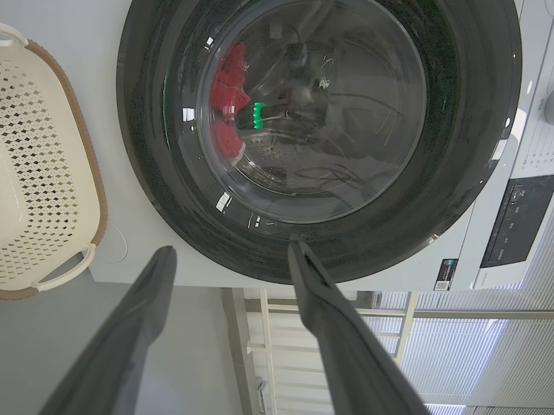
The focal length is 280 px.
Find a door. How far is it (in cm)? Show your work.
Location: (448, 116)
Opposite edges: (126, 142), (498, 142)
Size in pixels = 498 - 126 = 372 px
True size ≈ 43.0 cm
Distance = focal length × true size / size in pixels = 280 × 43.0 / 372 = 32.4 cm
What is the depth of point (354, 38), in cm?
32.8
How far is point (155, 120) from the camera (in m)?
0.344
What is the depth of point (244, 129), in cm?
43.8
